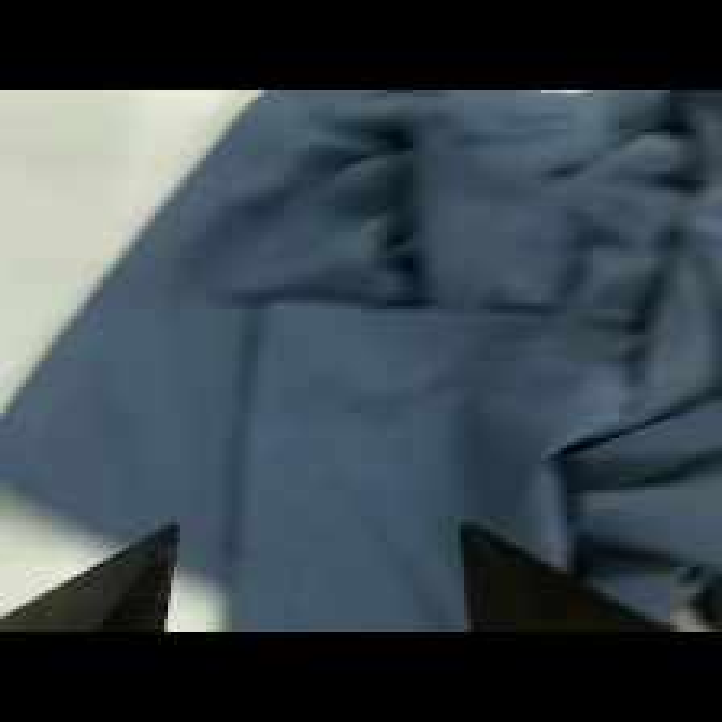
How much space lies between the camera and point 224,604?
0.30 m

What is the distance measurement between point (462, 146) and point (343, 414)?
0.14m

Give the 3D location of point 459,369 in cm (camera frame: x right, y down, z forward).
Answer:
(6.7, -1.5, 33.7)

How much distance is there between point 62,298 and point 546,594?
0.24 meters

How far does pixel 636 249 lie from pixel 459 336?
0.327ft

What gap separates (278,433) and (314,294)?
0.219 ft

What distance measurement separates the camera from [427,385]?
0.33 meters

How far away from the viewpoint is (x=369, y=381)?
1.082ft

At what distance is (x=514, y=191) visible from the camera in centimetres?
35.5

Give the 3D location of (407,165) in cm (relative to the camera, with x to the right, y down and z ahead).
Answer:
(4.5, -11.2, 35.3)

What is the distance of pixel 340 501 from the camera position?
0.32m

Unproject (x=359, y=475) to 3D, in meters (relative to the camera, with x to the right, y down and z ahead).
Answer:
(0.020, 0.032, 0.320)

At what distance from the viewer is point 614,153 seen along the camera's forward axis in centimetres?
36.6

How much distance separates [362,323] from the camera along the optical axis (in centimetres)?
33.9

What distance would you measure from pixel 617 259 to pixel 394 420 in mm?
136

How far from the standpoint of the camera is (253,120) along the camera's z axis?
0.34 meters

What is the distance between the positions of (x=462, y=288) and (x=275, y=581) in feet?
0.52

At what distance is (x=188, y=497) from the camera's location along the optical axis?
1.016ft
